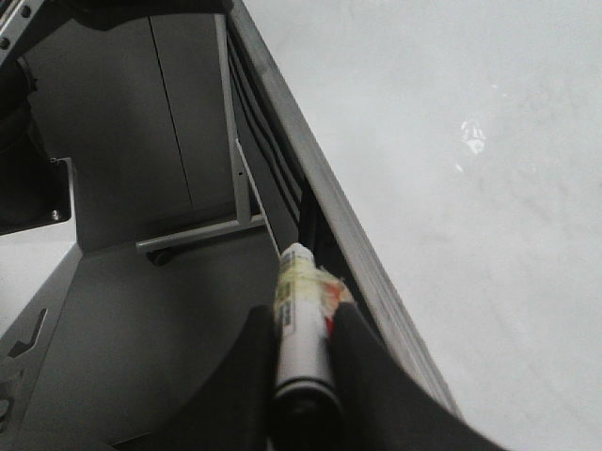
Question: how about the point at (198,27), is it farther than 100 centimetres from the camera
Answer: no

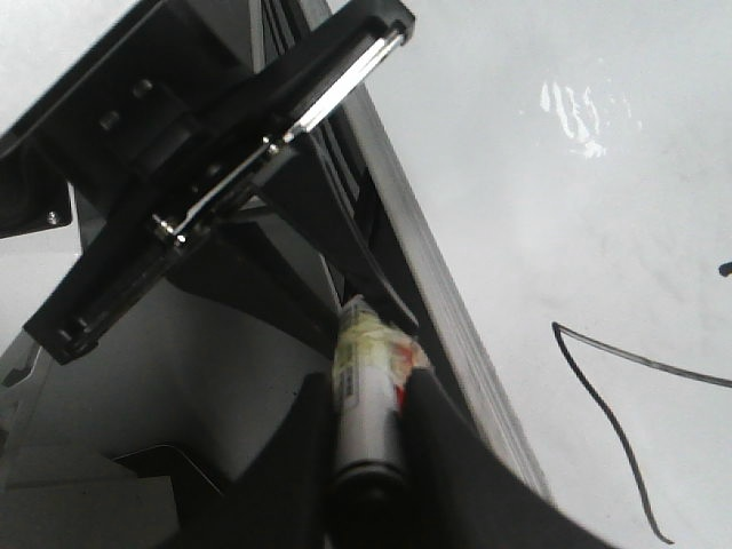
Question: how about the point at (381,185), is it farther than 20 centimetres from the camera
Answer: yes

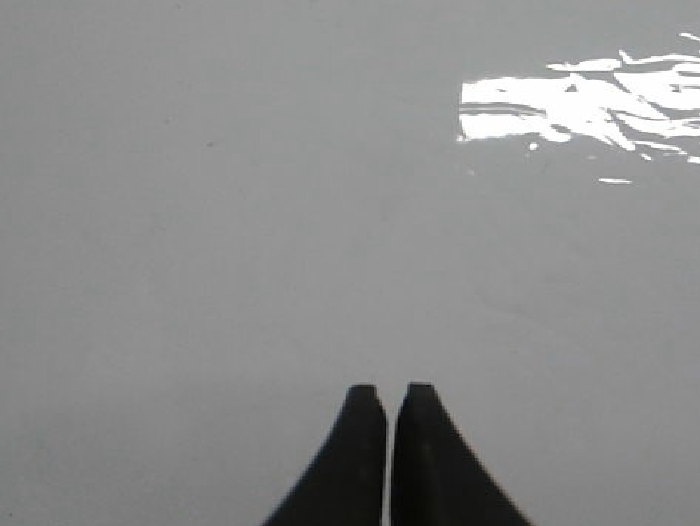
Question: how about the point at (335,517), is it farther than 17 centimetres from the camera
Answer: no

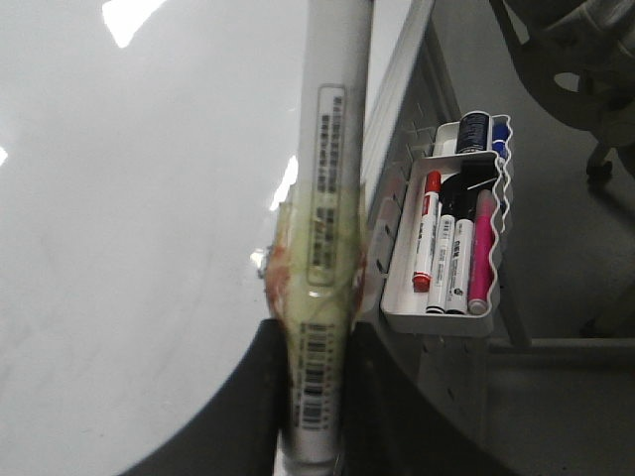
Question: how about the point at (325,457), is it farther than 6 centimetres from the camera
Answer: yes

